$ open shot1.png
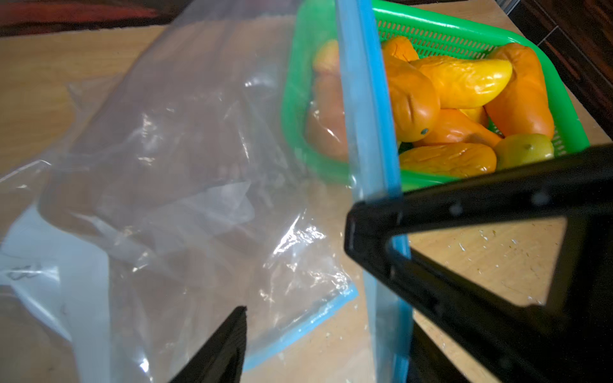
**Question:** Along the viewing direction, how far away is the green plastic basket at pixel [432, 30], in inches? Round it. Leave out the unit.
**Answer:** 13

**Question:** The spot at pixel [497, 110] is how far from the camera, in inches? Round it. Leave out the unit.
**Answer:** 11

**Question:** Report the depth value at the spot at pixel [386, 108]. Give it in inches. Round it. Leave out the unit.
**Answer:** 3

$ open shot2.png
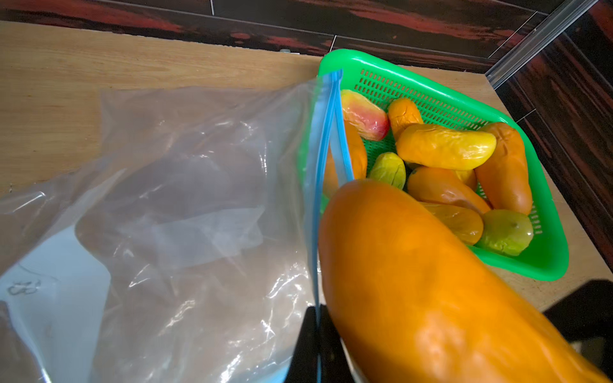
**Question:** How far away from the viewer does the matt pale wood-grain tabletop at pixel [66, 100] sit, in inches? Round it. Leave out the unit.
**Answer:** 11

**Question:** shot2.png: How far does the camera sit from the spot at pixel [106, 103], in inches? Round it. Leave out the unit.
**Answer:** 11

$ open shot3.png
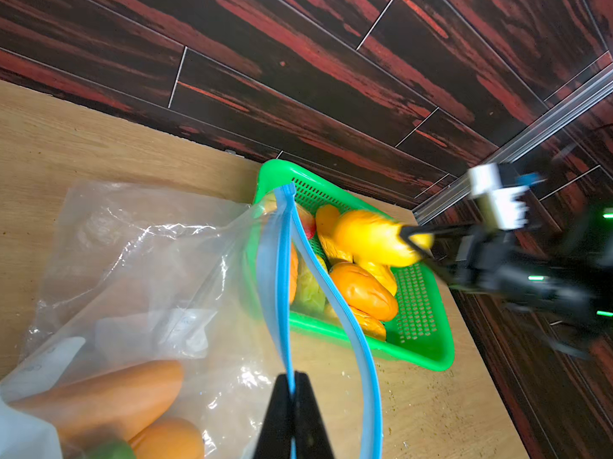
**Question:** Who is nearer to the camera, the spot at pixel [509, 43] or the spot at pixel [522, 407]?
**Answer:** spot at pixel [509, 43]

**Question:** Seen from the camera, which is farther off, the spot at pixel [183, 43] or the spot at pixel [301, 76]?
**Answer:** spot at pixel [301, 76]

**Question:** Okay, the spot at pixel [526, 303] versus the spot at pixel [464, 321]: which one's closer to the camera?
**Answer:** spot at pixel [526, 303]

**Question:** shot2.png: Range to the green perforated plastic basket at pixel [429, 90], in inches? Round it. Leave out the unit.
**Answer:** 14

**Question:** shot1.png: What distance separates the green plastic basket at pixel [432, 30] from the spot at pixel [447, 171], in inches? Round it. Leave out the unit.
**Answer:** 9

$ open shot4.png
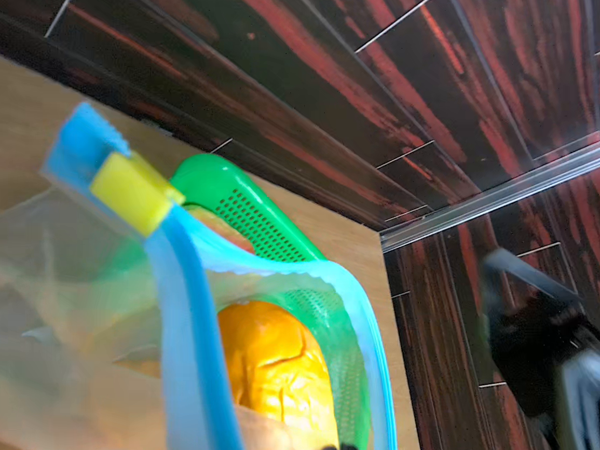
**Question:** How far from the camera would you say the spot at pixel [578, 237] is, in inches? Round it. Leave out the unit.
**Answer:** 26

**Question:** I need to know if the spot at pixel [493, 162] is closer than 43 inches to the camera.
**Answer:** yes

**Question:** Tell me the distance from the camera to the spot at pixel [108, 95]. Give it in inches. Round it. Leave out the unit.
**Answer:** 18

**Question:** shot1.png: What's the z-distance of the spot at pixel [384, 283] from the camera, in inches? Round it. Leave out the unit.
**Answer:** 3

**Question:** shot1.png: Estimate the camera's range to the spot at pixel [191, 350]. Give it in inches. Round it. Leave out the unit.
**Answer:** 8

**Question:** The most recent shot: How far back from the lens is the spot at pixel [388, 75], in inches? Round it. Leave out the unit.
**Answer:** 18

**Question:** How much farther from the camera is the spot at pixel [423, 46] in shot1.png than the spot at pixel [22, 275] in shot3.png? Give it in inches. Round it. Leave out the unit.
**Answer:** 3

